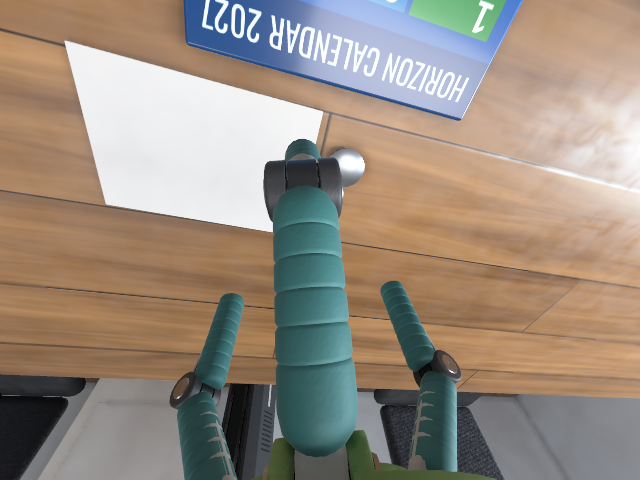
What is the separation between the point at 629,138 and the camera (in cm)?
26.5

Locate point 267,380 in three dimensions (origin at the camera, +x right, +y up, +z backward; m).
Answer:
(-0.107, -0.285, -0.511)

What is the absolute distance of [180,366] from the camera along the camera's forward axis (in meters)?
0.46

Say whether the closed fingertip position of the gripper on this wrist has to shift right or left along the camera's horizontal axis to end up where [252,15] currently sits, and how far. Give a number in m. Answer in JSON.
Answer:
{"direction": "left", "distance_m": 0.043}

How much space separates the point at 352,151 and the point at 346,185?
3.5cm

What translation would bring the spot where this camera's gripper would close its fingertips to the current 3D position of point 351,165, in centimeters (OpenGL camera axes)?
(3.6, 8.4, -11.6)

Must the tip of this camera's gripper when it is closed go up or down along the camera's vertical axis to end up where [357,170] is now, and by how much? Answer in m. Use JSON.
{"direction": "up", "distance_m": 0.080}

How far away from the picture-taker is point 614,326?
0.48m

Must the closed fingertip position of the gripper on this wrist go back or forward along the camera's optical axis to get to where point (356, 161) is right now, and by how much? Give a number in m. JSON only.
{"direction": "forward", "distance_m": 0.115}

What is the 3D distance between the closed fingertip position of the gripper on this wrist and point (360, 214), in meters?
0.18

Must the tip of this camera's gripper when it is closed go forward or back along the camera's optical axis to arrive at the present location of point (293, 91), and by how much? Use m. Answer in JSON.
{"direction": "forward", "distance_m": 0.086}

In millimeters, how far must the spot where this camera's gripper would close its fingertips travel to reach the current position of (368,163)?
167

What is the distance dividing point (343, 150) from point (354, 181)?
34 mm

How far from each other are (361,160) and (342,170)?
0.02 m

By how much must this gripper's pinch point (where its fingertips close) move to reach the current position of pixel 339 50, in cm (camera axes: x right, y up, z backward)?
(2.0, 15.8, -6.4)

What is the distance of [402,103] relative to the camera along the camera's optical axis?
22.1cm

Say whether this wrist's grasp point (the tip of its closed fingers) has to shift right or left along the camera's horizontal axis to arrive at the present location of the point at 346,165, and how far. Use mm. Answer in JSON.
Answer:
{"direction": "right", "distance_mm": 31}

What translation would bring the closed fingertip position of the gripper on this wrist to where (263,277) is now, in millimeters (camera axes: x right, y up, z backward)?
(-72, -40, -212)

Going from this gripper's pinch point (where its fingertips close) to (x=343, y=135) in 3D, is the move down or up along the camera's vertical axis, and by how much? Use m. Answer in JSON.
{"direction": "up", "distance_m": 0.112}

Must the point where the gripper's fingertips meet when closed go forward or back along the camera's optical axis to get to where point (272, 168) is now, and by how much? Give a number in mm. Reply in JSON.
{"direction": "back", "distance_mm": 81}
